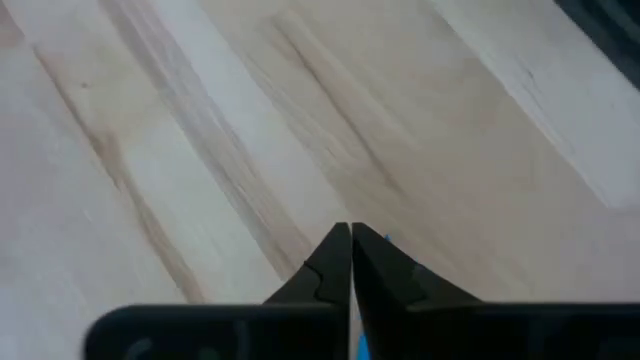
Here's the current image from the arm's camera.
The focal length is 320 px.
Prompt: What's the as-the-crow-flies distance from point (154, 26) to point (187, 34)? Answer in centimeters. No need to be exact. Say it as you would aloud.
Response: two centimetres

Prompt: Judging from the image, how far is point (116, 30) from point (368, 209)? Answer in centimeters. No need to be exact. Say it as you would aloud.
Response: eighteen centimetres

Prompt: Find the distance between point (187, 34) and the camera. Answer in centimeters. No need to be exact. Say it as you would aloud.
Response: eighteen centimetres

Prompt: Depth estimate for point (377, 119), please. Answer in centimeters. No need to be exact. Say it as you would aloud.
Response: sixteen centimetres

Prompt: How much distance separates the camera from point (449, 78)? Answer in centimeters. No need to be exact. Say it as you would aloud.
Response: sixteen centimetres

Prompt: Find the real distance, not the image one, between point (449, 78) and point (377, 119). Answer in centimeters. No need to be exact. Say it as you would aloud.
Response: four centimetres

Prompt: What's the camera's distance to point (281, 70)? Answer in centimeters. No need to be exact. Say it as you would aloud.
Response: seventeen centimetres

